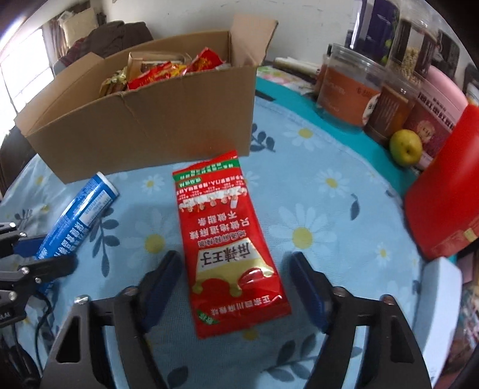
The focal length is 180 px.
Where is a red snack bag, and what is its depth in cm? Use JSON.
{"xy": [236, 291], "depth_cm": 10.2}
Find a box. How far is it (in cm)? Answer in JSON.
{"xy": [193, 116], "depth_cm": 11.9}
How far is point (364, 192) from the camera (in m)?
0.148
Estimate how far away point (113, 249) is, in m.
0.119
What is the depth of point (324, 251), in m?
0.120
